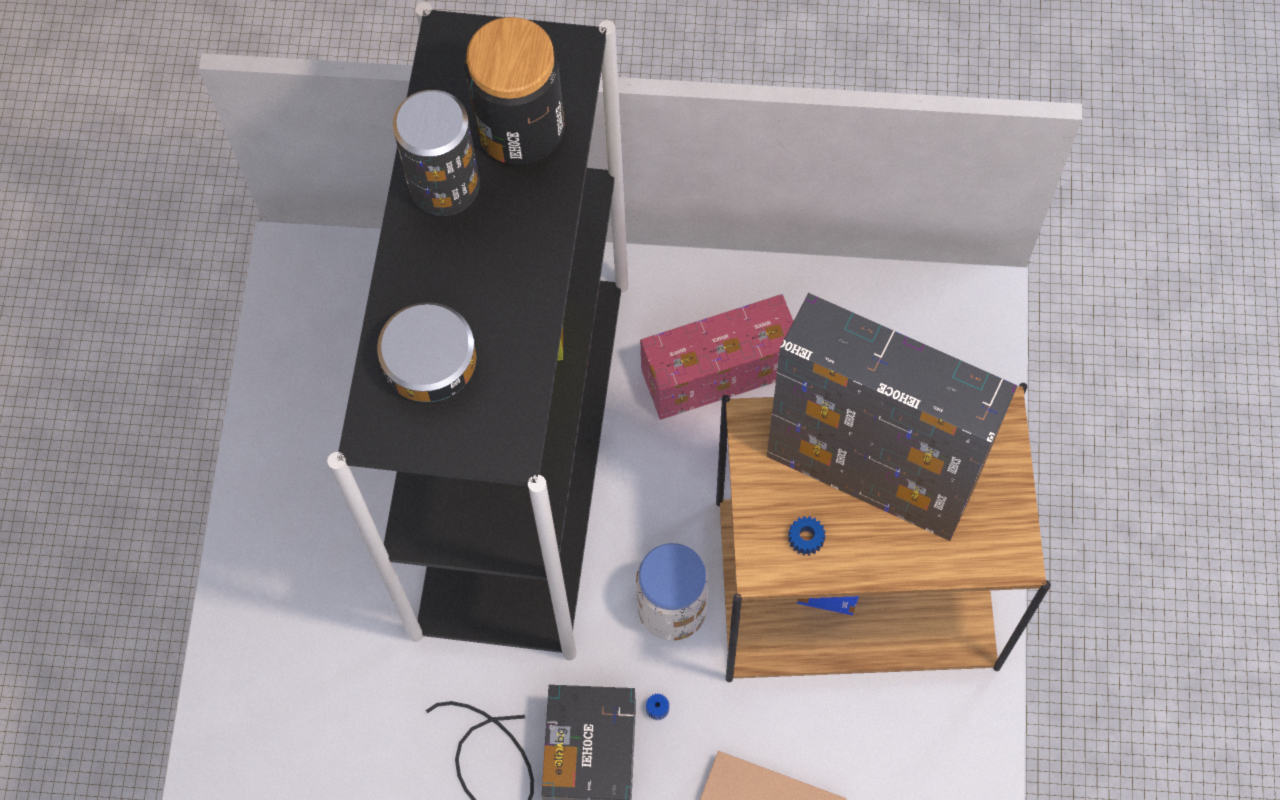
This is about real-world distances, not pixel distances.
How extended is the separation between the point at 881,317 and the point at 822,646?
423mm

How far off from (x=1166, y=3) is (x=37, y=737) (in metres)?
2.24

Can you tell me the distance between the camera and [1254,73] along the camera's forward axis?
3.48m

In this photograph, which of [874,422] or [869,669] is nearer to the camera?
[874,422]

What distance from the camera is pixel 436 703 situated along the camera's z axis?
2.29 metres

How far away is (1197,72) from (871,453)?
184.6cm

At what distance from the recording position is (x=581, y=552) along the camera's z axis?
7.716 feet

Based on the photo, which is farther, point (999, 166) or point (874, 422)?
point (999, 166)

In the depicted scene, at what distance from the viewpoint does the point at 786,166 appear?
2374mm

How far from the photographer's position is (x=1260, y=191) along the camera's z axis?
3.40 m

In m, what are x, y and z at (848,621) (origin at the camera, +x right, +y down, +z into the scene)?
(0.238, 0.253, 2.314)

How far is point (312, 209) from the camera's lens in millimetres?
2575

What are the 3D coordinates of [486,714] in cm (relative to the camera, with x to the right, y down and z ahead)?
(-17.3, 35.5, 229.0)

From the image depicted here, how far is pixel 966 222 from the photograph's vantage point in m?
2.47

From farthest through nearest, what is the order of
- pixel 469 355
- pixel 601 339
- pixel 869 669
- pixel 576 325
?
pixel 601 339 > pixel 869 669 > pixel 576 325 > pixel 469 355

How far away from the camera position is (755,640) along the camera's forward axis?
2308mm

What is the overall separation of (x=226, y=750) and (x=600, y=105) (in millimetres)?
839
